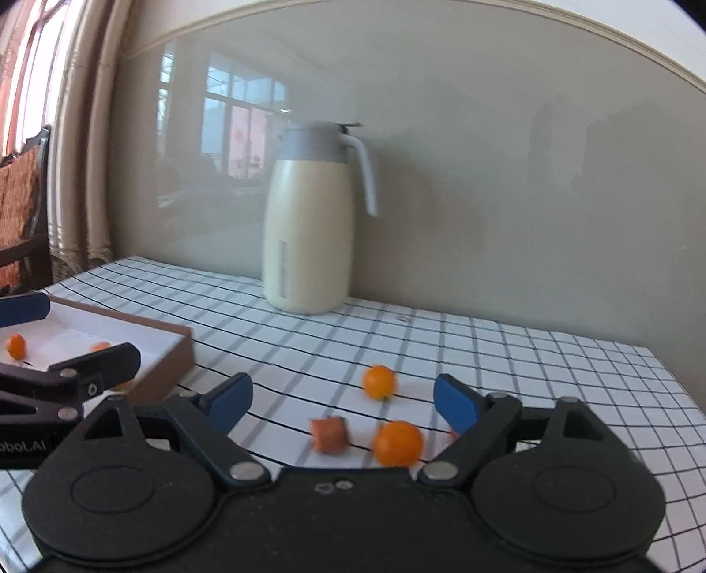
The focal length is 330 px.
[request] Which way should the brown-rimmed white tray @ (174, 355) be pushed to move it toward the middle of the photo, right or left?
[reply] Right.
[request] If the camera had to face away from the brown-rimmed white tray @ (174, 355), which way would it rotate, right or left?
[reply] Right.
